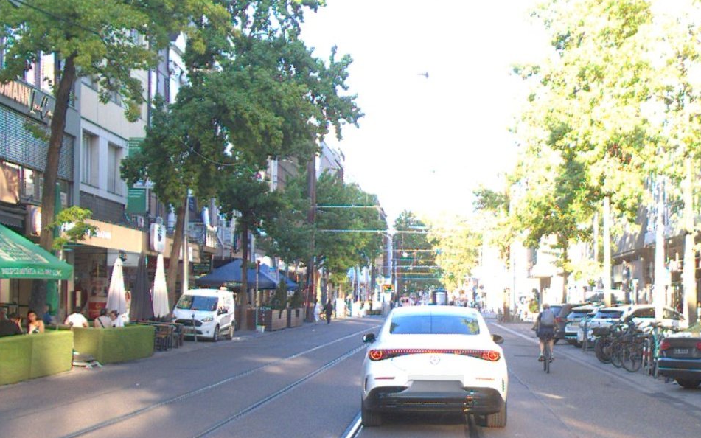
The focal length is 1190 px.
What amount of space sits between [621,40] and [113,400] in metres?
14.6

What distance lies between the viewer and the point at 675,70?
1048 inches

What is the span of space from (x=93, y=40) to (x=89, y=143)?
22.8 metres

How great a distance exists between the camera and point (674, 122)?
25.8 meters

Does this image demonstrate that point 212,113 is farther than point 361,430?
Yes

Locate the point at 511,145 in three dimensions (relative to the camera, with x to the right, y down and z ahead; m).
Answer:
(7.86, -3.39, 57.71)

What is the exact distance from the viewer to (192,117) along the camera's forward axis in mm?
39706

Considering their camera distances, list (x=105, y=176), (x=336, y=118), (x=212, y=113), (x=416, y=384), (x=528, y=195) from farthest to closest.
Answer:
(x=528, y=195), (x=105, y=176), (x=336, y=118), (x=212, y=113), (x=416, y=384)

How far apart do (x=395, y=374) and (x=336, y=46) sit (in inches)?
1199

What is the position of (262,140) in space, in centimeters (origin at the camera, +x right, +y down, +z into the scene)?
(-279, -237, 3859)

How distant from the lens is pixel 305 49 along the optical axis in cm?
4367

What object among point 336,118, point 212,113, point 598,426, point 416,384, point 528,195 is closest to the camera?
point 416,384

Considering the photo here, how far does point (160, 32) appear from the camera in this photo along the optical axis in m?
28.5

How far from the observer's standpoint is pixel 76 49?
25.3m

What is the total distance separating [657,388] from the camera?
77.5ft

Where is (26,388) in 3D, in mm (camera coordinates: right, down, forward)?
(-5814, 2920, 21908)

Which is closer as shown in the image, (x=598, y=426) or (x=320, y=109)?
(x=598, y=426)

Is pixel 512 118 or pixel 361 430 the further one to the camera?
pixel 512 118

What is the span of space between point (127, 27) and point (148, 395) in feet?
30.3

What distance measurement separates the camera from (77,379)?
24.4 meters

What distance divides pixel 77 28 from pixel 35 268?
5227 millimetres

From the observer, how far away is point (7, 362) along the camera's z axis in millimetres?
22768

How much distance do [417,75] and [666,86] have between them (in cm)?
648
